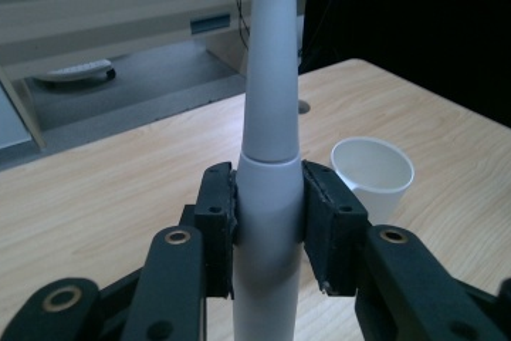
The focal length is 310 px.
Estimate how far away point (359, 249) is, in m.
0.075
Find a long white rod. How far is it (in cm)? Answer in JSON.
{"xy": [268, 174], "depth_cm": 8.6}
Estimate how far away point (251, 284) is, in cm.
10.4
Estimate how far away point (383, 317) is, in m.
0.066
